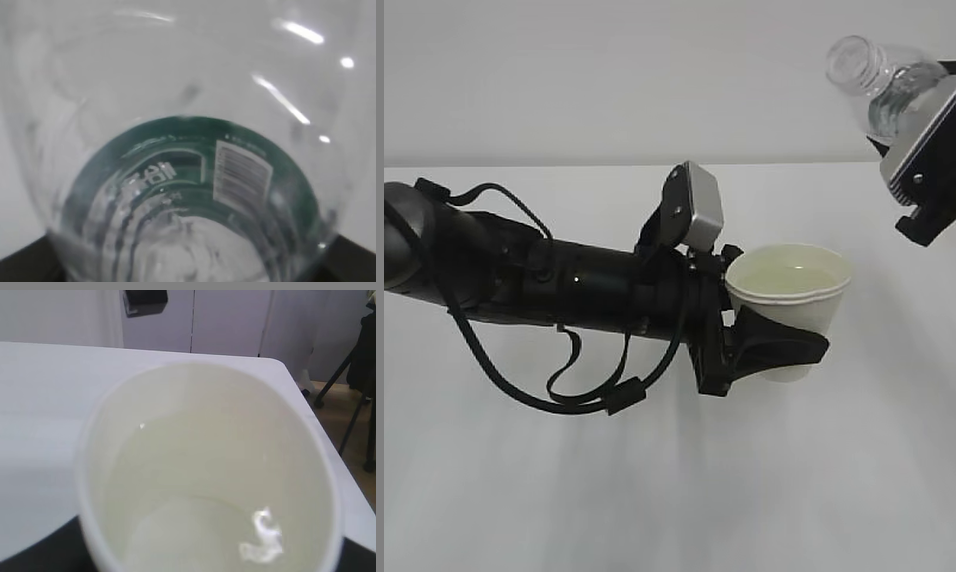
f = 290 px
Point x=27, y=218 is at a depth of 33 cm.
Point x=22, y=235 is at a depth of 31 cm.
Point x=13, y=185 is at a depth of 34 cm.
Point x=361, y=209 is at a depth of 38 cm.
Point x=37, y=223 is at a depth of 34 cm.
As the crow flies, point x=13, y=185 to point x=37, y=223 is 5 cm.
